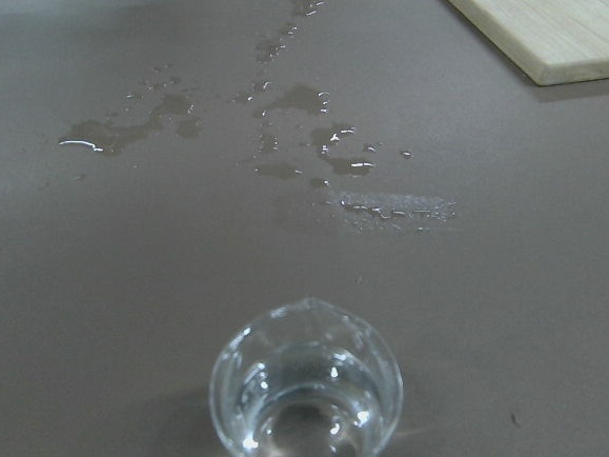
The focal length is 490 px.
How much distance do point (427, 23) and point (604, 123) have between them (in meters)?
0.181

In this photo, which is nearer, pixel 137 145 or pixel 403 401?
pixel 403 401

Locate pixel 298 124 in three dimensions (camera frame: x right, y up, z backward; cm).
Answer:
(-0.4, 6.8, -31.9)

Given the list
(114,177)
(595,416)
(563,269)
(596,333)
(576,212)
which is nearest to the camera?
(595,416)

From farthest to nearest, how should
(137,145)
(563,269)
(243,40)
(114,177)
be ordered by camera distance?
(243,40) > (137,145) > (114,177) > (563,269)

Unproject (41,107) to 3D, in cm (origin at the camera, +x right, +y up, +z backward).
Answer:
(-18.3, 8.4, -33.9)

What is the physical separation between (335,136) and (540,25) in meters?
0.206

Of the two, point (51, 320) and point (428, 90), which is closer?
point (51, 320)

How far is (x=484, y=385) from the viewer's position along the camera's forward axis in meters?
0.191

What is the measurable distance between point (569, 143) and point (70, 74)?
1.173ft

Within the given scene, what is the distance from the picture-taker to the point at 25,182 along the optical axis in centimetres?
28.3

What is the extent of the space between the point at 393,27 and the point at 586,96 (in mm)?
167

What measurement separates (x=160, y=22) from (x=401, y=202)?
30.4cm

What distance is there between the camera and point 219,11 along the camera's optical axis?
0.451 m

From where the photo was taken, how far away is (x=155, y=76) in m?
0.367

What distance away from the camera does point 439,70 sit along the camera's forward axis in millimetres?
365

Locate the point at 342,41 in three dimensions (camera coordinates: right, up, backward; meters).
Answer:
(0.032, 0.156, -0.402)

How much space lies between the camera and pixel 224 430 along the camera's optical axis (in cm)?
17.6

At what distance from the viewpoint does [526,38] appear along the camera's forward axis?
362 millimetres

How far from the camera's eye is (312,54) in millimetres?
387

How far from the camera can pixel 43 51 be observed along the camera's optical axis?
400mm
